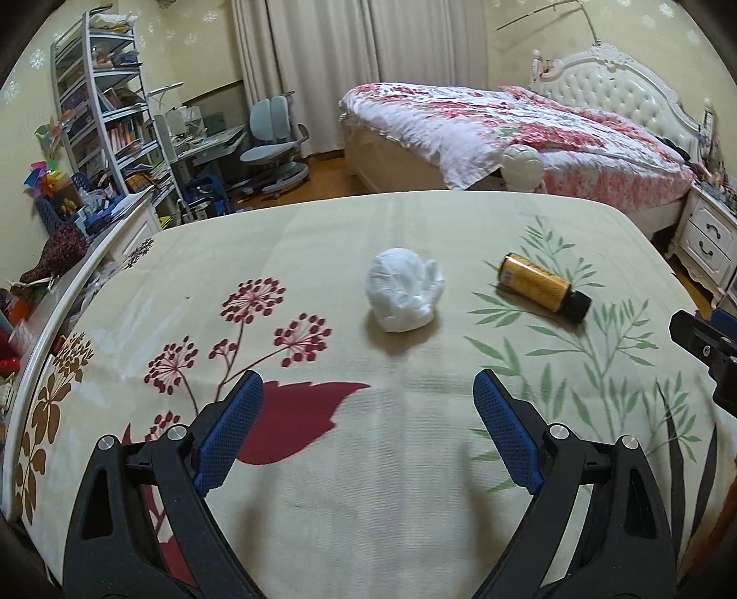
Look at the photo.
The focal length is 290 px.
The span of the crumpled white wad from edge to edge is 1.9 in.
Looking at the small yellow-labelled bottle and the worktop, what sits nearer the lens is the worktop.
